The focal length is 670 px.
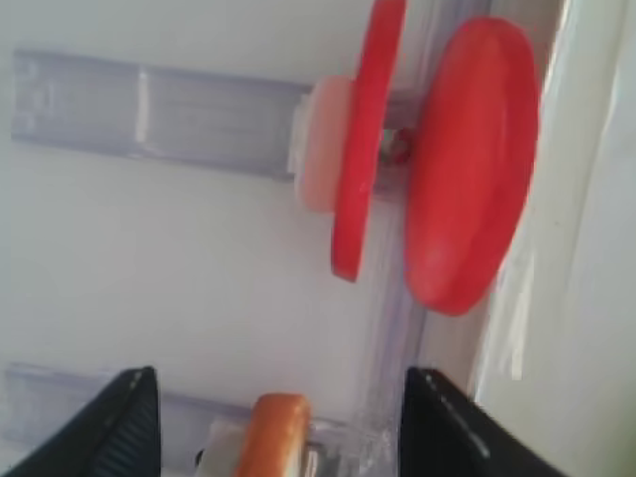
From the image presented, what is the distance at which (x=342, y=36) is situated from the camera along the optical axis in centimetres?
23.4

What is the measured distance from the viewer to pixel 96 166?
0.832 feet

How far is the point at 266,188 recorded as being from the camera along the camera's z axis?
0.817ft

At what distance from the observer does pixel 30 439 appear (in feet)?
0.926

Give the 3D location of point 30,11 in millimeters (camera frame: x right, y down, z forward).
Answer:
(-106, -84, 242)

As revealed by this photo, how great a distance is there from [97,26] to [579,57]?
16.8 centimetres

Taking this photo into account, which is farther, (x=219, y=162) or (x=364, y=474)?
(x=364, y=474)

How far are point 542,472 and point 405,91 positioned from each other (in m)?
0.170

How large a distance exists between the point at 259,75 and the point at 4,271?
5.19 inches

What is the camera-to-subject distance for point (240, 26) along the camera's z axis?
237 mm

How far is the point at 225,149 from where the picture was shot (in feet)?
0.810

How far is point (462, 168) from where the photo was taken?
16.7 cm

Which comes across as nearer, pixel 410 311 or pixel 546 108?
pixel 546 108

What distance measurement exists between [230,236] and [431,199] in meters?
0.101

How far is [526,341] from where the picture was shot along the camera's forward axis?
0.252m

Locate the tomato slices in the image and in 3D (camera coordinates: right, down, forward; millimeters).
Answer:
(471, 161), at (37, -19, 164)

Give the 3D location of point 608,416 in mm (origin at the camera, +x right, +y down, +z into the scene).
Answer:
(107, 66, 256)
